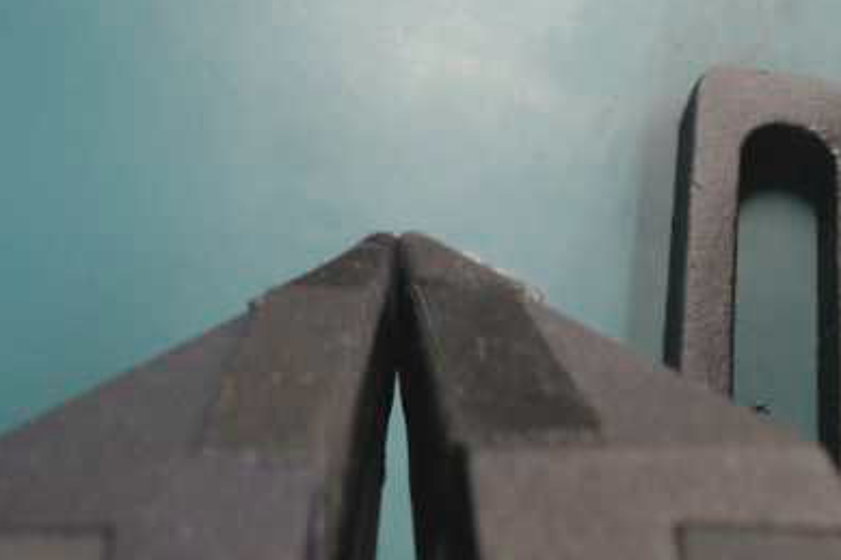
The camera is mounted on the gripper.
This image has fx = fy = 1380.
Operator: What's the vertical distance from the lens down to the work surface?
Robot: 0.194 meters
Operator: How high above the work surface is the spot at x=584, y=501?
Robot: 0.134 meters
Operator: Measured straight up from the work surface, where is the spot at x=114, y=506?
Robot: 0.131 meters
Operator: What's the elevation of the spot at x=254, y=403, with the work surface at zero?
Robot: 0.123 meters
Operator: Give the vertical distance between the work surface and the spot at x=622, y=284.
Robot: 0.000 meters
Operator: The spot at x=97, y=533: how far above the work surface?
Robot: 0.133 meters
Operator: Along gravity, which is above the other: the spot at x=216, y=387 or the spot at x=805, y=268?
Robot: the spot at x=216, y=387
